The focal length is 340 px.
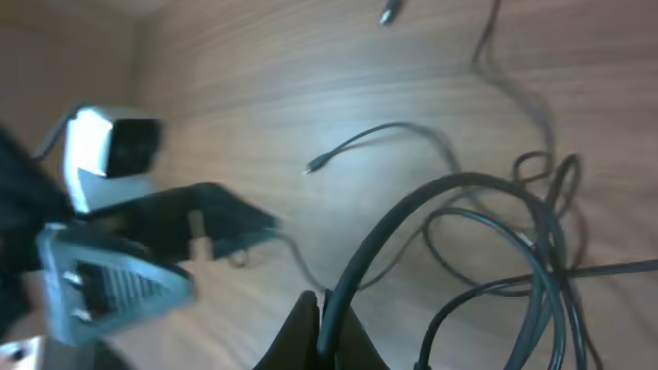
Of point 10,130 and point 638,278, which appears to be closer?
point 638,278

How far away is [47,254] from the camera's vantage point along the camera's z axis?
0.546 ft

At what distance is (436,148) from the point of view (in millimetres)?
343

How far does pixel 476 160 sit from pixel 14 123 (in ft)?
2.921

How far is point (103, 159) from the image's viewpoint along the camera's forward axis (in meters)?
0.206

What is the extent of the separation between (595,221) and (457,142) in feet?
0.414

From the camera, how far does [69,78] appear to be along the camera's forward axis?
75.8 centimetres

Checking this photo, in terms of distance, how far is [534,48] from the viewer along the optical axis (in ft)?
0.969

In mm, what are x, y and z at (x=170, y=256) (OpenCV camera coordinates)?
(-125, 57, 265)

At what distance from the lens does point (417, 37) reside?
366 mm

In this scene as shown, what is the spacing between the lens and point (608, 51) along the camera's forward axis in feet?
0.865

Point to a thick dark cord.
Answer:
(432,186)

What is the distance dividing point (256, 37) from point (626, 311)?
55.5 centimetres

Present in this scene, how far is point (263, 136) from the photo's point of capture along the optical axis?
1.677ft

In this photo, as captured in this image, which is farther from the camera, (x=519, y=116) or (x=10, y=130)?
(x=10, y=130)

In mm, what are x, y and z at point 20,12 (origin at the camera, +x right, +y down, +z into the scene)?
(-636, -356, 683)

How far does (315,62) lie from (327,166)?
14.7 centimetres

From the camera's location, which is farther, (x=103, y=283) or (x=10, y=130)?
(x=10, y=130)
